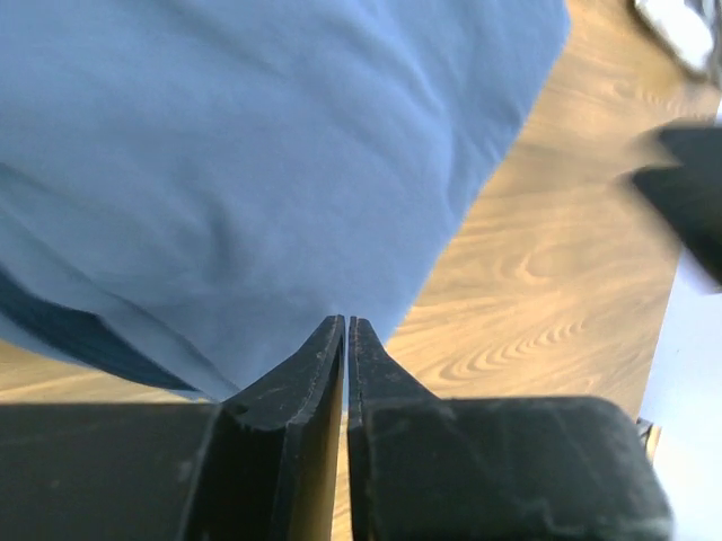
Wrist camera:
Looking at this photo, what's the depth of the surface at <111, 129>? About 5.7 in
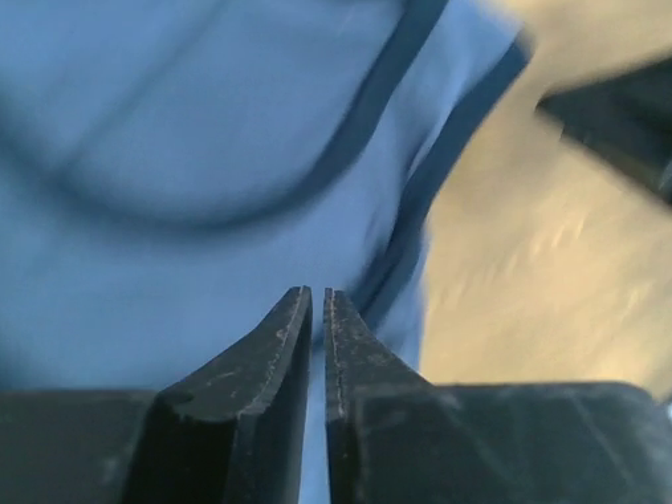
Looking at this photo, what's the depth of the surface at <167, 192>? About 8.7 in
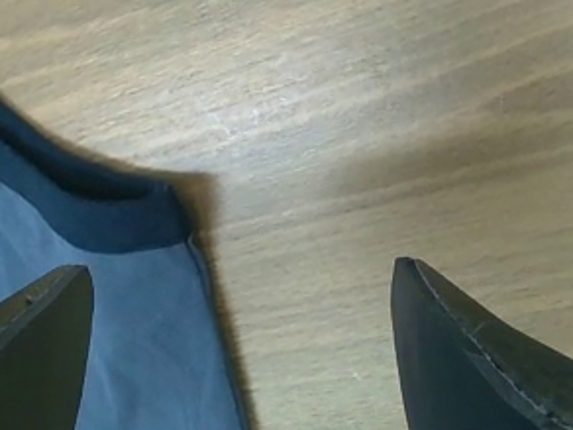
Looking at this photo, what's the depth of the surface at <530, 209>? About 8.1 in
